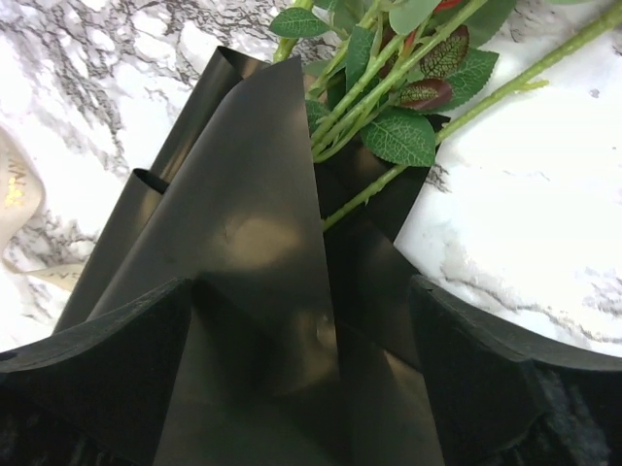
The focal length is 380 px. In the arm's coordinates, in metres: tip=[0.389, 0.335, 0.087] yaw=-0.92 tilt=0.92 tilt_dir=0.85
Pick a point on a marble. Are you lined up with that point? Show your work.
Marble: at (100, 73)
Spot straight below the gripper: (298, 285)
Error right in the image ≈ -0.154 m
Error up in the image ≈ 0.131 m
Image right, in the arm's axes = (cos(yaw), sin(yaw)) = (cos(-0.92), sin(-0.92)) = (0.606, -0.796)
Image up, in the arm's axes = (-sin(yaw), cos(yaw)) = (0.796, 0.606)
Move = error right · image right + error up · image up = -0.154 · (0.606, -0.796) + 0.131 · (0.796, 0.606) = (0.011, 0.202) m
New position = tip + move = (0.389, 0.335) + (0.011, 0.202) = (0.400, 0.537) m
Length of the move = √(0.011² + 0.202²) = 0.202 m
Lined up (within 0.02 m)? 0.202 ≥ 0.02, so no
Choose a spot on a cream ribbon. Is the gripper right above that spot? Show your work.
Cream ribbon: at (20, 184)
Spot straight below the gripper: (298, 285)
Error right in the image ≈ -0.219 m
Error up in the image ≈ 0.060 m
Image right, in the arm's axes = (cos(yaw), sin(yaw)) = (cos(-0.92), sin(-0.92)) = (0.606, -0.796)
Image up, in the arm's axes = (-sin(yaw), cos(yaw)) = (0.796, 0.606)
Move = error right · image right + error up · image up = -0.219 · (0.606, -0.796) + 0.060 · (0.796, 0.606) = (-0.085, 0.211) m
New position = tip + move = (0.389, 0.335) + (-0.085, 0.211) = (0.304, 0.546) m
Length of the move = √((-0.085)² + 0.211²) = 0.227 m
Lined up (within 0.02 m)? 0.227 ≥ 0.02, so no
